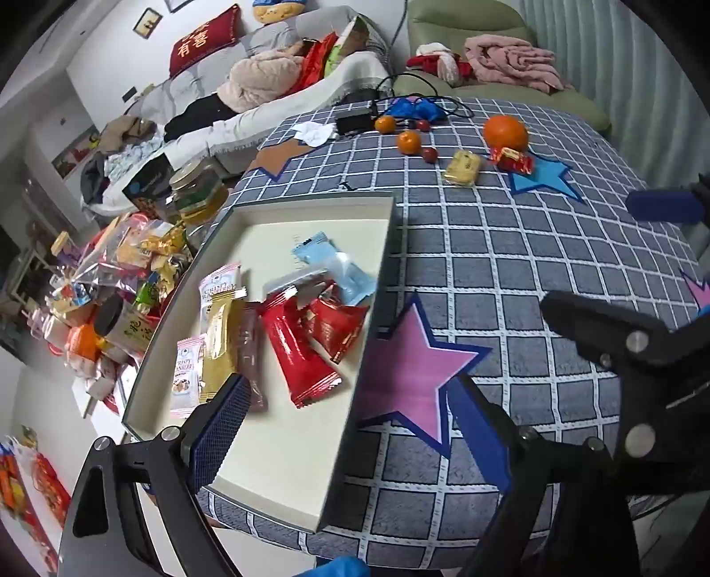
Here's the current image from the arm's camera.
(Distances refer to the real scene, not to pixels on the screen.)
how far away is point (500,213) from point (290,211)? 24.0 cm.
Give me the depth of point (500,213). 25.3 cm.
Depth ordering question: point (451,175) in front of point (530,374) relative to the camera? No.
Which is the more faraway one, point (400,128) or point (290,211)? Point (400,128).
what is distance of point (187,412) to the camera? 18.9 cm.
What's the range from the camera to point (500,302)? 20.3 cm.
